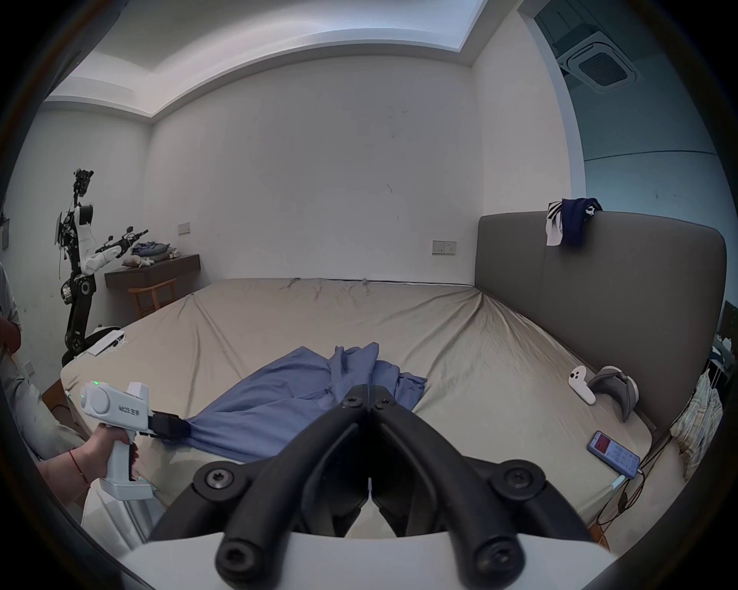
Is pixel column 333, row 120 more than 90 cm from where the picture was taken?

yes

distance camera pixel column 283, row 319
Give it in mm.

865 mm

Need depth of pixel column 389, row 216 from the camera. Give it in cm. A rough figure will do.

141 cm

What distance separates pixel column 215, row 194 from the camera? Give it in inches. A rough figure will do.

54 in

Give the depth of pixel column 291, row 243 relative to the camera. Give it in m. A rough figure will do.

1.48 m

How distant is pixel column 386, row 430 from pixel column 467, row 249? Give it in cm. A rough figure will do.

160 cm

